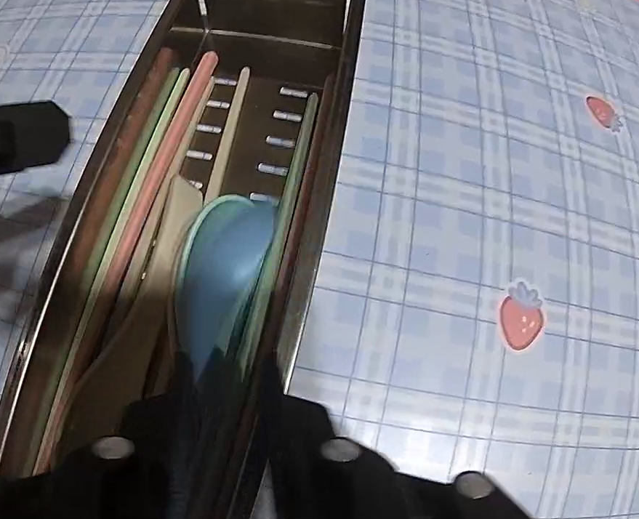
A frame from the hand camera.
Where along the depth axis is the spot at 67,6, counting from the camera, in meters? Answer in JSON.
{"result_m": 0.24}
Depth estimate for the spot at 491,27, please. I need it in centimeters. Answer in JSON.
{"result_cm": 25}
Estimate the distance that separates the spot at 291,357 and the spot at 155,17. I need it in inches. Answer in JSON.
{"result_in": 9}
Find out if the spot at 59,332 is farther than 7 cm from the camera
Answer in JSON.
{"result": true}
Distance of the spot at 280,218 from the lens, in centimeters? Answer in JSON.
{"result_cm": 18}
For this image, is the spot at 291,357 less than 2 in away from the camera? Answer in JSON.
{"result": false}
